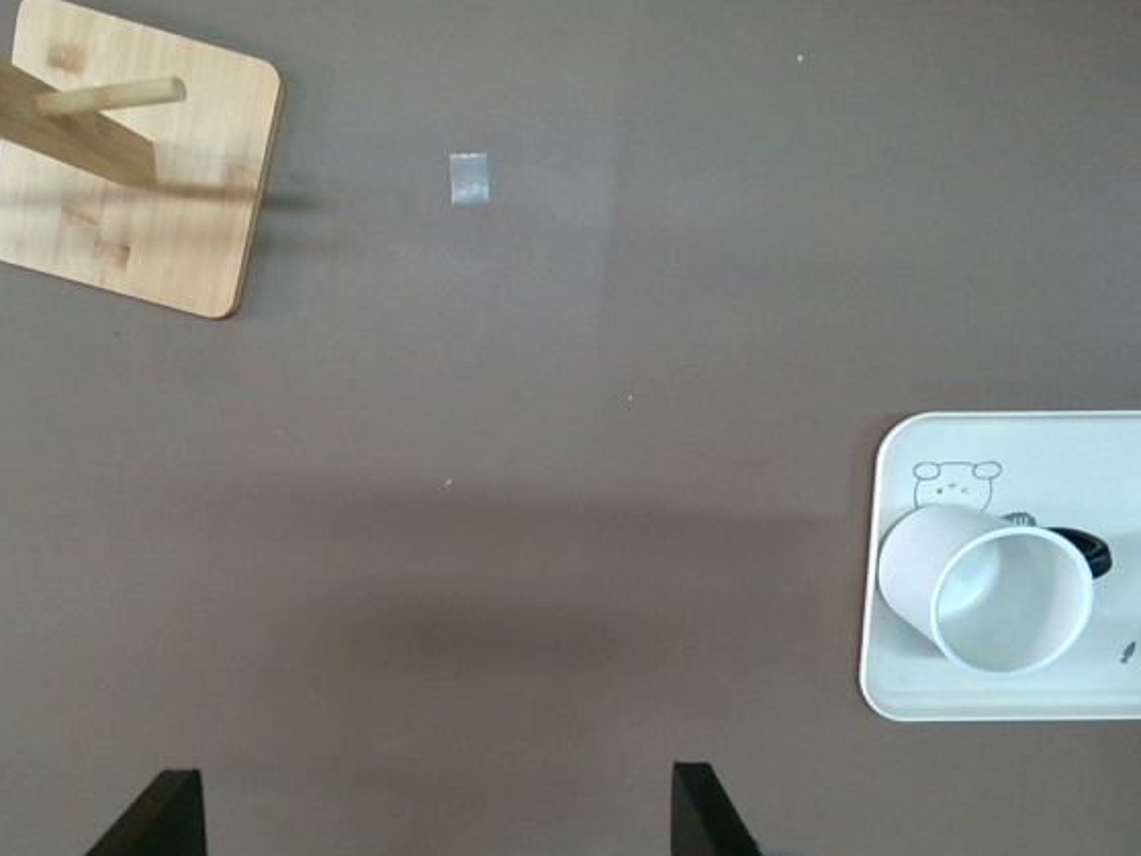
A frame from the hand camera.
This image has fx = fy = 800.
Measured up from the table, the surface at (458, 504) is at 0.00 meters.
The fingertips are 0.38 meters off the table.
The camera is 0.52 meters above the table.
